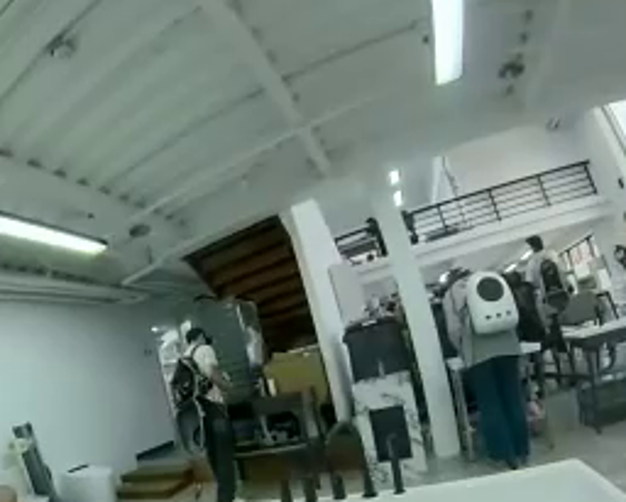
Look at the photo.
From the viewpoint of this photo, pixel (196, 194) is 363 centimeters away.
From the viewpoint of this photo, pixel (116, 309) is 465 centimeters away.
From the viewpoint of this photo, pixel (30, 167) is 222 centimeters away.
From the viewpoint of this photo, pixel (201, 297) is 560 centimeters away.
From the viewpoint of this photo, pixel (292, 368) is 352 centimeters away.
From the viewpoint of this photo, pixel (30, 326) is 318 centimeters away.
